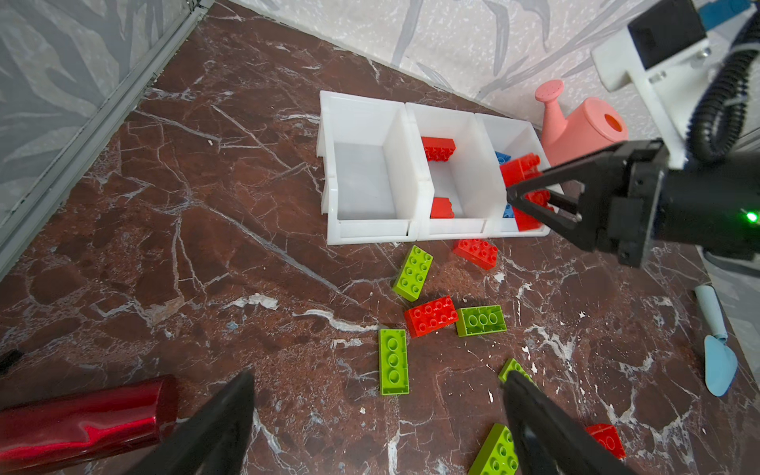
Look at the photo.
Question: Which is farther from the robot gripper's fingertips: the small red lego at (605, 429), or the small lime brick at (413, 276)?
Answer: The small red lego

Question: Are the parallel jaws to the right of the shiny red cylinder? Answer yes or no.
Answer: Yes

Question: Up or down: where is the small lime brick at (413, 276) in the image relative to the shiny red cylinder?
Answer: Up

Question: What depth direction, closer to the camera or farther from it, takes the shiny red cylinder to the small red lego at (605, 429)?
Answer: Farther

